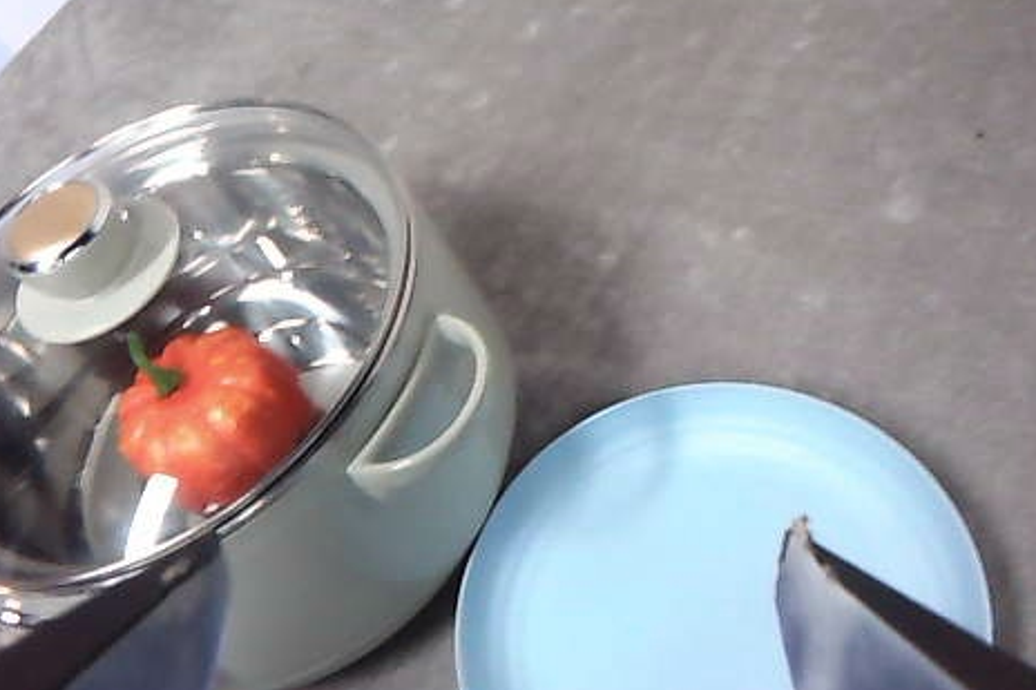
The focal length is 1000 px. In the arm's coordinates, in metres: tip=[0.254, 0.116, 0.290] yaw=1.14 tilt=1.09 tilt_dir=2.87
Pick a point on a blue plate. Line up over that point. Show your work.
Blue plate: at (624, 673)
Spot straight below the gripper: below the image
Error right in the image ≈ -0.029 m
Error up in the image ≈ 0.096 m
Image right, in the arm's axes = (cos(yaw), sin(yaw)) = (cos(1.14), sin(1.14)) = (0.418, 0.909)
Image up, in the arm's axes = (-sin(yaw), cos(yaw)) = (-0.909, 0.418)
Move = error right * image right + error up * image up = -0.029 * (0.418, 0.909) + 0.096 * (-0.909, 0.418) = (-0.099, 0.014) m
Goal = tip + move = (0.254, 0.116) + (-0.099, 0.014) = (0.155, 0.130) m
Distance to move = sqrt((-0.099)^2 + 0.014^2) = 0.100 m
Lined up to begin with (within 0.02 m)? 0.100 >= 0.02, so no
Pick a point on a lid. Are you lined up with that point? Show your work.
Lid: at (206, 219)
Spot straight below the gripper: below the image
Error right in the image ≈ -0.194 m
Error up in the image ≈ 0.291 m
Image right, in the arm's axes = (cos(yaw), sin(yaw)) = (cos(1.14), sin(1.14)) = (0.418, 0.909)
Image up, in the arm's axes = (-sin(yaw), cos(yaw)) = (-0.909, 0.418)
Move = error right * image right + error up * image up = -0.194 * (0.418, 0.909) + 0.291 * (-0.909, 0.418) = (-0.346, -0.055) m
Goal = tip + move = (0.254, 0.116) + (-0.346, -0.055) = (-0.092, 0.061) m
Distance to move = sqrt((-0.346)^2 + (-0.055)^2) = 0.350 m
Lined up (within 0.02 m)? 0.350 >= 0.02, so no
